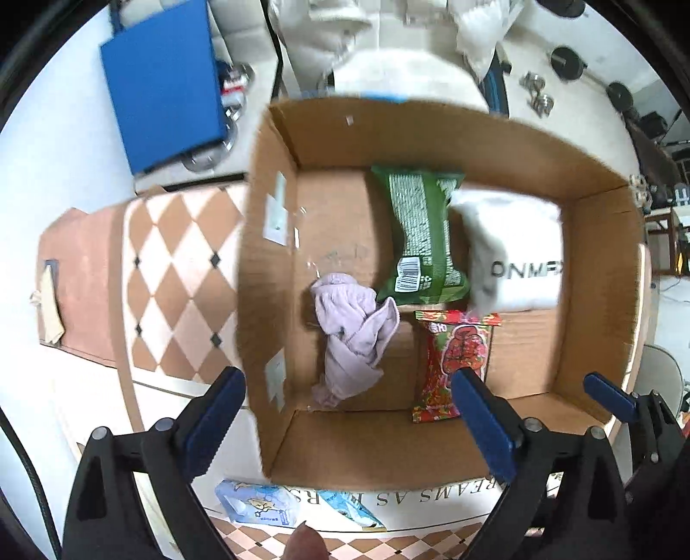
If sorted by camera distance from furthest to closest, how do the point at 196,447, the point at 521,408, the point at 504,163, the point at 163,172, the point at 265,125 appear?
the point at 163,172, the point at 521,408, the point at 504,163, the point at 265,125, the point at 196,447

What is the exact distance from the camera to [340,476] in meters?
0.155

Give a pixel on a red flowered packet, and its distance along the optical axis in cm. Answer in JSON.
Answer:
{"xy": [457, 349], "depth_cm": 20.8}

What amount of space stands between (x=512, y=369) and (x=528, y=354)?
2.5 centimetres

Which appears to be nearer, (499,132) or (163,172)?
(499,132)

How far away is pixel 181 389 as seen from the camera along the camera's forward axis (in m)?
0.253

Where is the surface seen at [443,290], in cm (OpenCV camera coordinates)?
(7.9, -0.2, 20.4)

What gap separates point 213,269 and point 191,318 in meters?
0.061

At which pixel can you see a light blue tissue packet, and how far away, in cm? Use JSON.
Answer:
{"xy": [259, 504], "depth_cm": 23.6}

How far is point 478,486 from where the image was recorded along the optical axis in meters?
0.264

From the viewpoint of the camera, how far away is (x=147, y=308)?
24.6 centimetres

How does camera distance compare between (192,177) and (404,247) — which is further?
(192,177)

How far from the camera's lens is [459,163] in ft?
0.632

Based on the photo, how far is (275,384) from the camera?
18.7 cm

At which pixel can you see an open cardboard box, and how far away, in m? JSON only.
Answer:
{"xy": [276, 241], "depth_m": 0.184}

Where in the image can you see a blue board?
(164,82)

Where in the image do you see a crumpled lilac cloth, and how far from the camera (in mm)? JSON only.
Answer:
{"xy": [354, 332], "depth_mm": 193}

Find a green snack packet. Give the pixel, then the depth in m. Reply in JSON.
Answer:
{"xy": [425, 241], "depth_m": 0.185}

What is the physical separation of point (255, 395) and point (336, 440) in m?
0.093

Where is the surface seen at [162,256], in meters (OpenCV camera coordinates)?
(-0.205, -0.041, 0.242)

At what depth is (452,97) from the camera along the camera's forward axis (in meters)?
0.509

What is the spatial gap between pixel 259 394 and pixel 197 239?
178 mm

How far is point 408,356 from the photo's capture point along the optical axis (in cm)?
24.1
